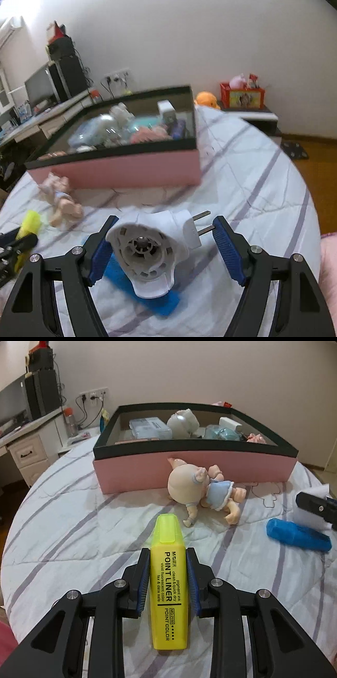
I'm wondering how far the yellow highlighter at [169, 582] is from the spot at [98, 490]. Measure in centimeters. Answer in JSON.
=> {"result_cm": 13.9}
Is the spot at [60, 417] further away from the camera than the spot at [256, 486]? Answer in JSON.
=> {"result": true}
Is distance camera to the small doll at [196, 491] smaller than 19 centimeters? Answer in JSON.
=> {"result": true}
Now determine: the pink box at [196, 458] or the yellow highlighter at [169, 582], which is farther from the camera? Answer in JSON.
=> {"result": "pink box"}
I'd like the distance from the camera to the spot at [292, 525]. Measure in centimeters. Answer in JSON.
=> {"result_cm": 13.1}
